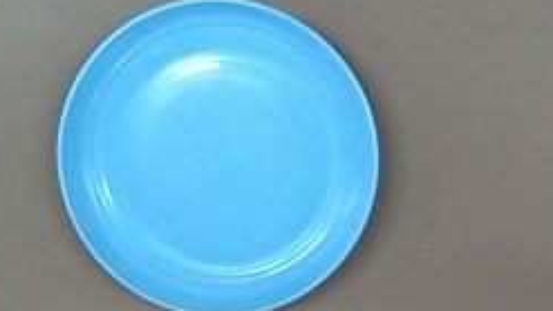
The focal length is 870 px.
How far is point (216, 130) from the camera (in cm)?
55.2
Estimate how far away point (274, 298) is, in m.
0.552
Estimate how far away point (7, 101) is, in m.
0.558
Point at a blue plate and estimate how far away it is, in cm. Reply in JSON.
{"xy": [216, 128], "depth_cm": 55.2}
